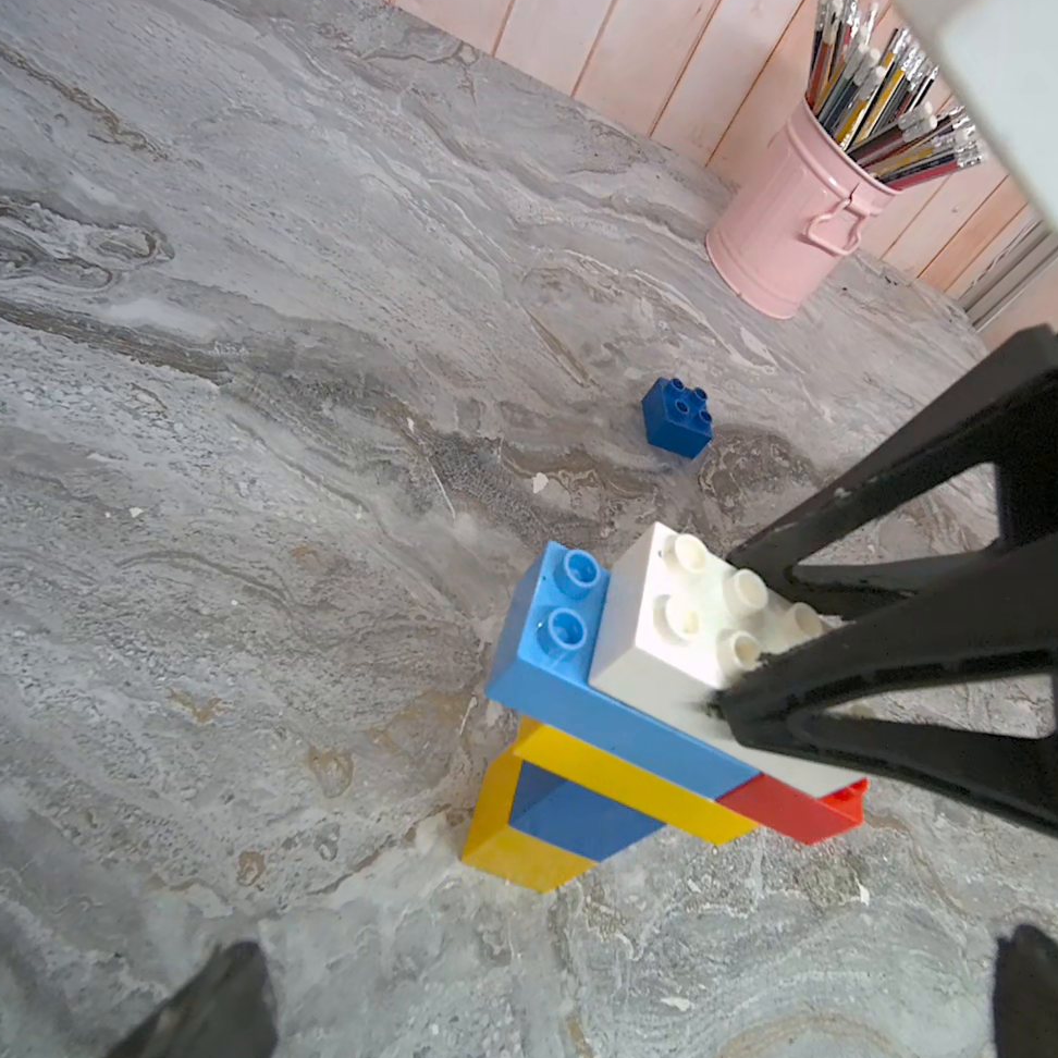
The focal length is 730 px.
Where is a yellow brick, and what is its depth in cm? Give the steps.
Pixel: (548, 747)
Edges: (520, 736), (740, 835)
Size in the image = sqrt((740 - 520)^2 + (835 - 736)^2) = 241 px
True size: about 5.7 cm
Depth = focal length * true size / size in the image = 730 * 5.7 / 241 = 17.3 cm
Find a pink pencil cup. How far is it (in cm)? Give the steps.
Pixel: (809, 198)
Edges: (748, 179), (837, 260)
Size in the image = sqrt((837 - 748)^2 + (260 - 179)^2) = 120 px
True size: about 8.1 cm
Depth = focal length * true size / size in the image = 730 * 8.1 / 120 = 49.3 cm
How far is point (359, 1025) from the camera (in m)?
0.20
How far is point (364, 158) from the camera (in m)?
0.39
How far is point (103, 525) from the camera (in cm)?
22.7
